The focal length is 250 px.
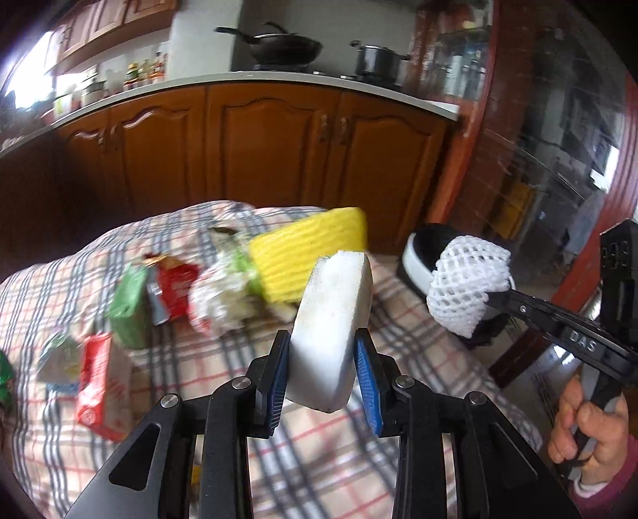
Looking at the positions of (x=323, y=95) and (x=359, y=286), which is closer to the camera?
(x=359, y=286)

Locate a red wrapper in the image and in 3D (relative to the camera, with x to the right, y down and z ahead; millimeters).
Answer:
[172,288], at (-158, 17, 225)

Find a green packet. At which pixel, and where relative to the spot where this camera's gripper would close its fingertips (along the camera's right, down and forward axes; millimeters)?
[130, 308], offset (-187, 0, 55)

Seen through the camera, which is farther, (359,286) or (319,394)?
(359,286)

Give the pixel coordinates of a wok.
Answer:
(279,44)

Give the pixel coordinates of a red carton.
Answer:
(100, 383)

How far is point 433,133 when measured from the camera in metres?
0.84

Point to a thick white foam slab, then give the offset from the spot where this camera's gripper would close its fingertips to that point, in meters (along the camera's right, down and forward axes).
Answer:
(333, 331), offset (0.006, -0.006, -0.014)

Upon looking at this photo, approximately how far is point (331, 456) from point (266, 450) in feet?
0.17

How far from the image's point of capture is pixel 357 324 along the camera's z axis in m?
0.12

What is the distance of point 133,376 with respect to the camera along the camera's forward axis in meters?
0.18

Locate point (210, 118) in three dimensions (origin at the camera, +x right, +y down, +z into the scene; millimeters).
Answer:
(-408, -561, 707)

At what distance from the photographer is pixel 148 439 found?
0.05 meters

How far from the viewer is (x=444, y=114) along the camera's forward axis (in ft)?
2.47

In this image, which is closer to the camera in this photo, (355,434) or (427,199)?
(355,434)

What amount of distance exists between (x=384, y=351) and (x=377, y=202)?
899mm

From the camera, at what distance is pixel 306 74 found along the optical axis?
2.125 ft

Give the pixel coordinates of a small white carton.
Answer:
(60, 359)

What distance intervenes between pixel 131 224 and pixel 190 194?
1.573 feet

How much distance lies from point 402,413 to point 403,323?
22.7 centimetres

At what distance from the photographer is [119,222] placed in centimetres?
87.9

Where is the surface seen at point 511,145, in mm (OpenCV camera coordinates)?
(842, -562, 741)

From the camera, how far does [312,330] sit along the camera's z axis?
0.12m
